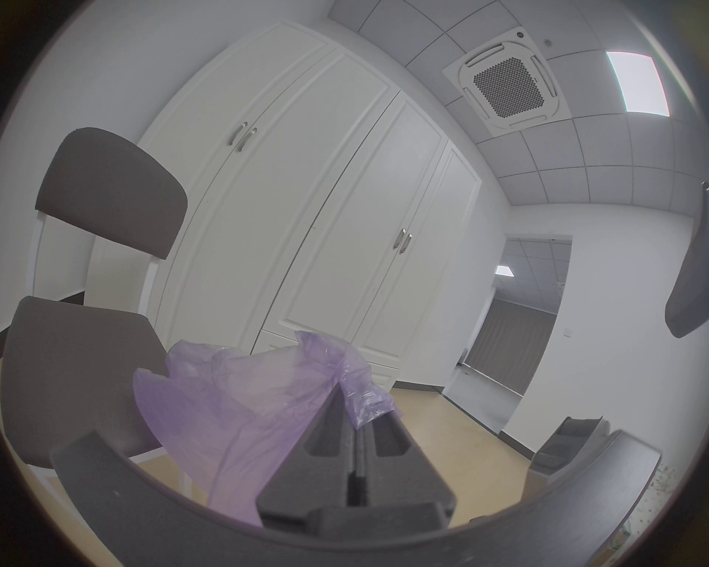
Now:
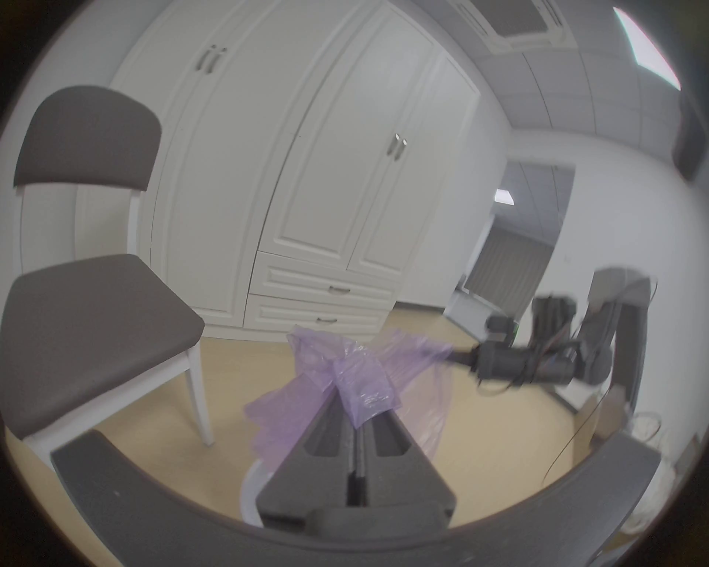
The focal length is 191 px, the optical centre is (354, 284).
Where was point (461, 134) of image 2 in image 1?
[463, 225]
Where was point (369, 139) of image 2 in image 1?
[377, 233]
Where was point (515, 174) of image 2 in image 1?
[514, 250]
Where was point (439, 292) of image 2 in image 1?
[438, 372]
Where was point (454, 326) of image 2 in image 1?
[451, 406]
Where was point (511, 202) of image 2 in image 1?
[511, 275]
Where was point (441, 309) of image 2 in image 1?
[440, 388]
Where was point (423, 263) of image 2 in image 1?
[423, 342]
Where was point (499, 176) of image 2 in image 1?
[499, 253]
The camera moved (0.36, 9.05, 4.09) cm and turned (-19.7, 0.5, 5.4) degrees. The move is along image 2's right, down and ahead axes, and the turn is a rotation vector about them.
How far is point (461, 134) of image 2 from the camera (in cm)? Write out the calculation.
Same point in image 1: (463, 225)
Lens distortion: too large to triangulate
Estimated depth ≈ 81.4 cm
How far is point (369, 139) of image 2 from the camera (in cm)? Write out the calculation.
Same point in image 1: (377, 233)
Lens distortion: too large to triangulate
Estimated depth ≈ 65.3 cm
